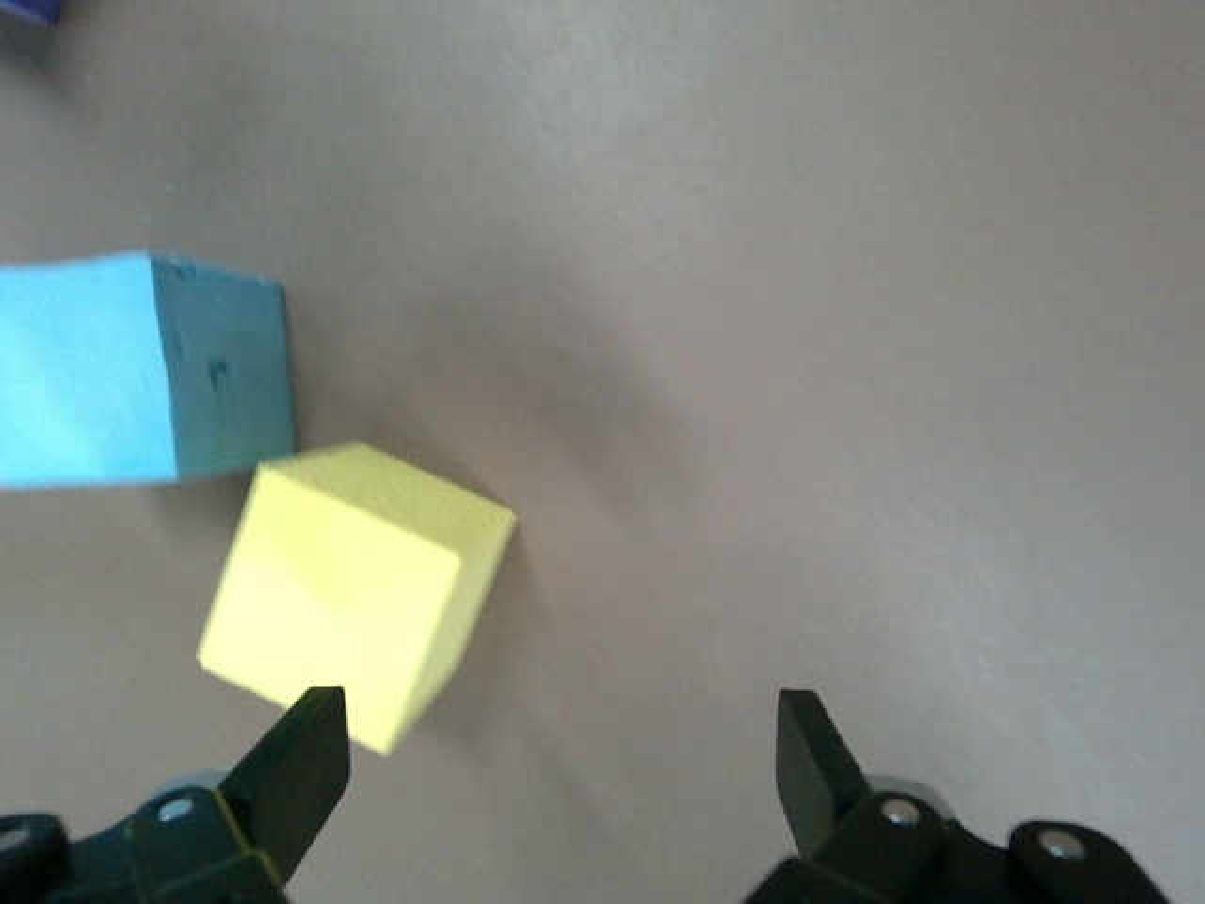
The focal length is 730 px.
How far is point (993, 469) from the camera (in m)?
0.229
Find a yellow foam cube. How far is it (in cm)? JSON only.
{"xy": [362, 564], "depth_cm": 19.0}
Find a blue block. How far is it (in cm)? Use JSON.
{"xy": [144, 362], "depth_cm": 19.6}
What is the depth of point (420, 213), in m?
0.242
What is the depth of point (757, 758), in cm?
24.9
